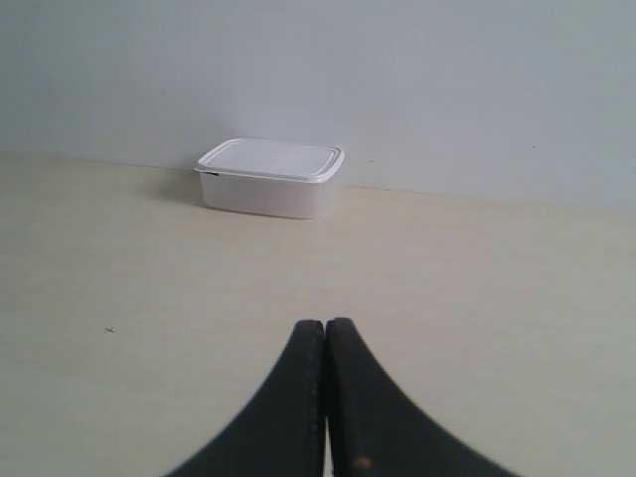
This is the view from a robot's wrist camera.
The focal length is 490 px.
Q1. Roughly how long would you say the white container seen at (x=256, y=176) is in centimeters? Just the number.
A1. 18.6

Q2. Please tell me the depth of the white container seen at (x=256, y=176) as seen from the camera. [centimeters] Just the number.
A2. 62.7

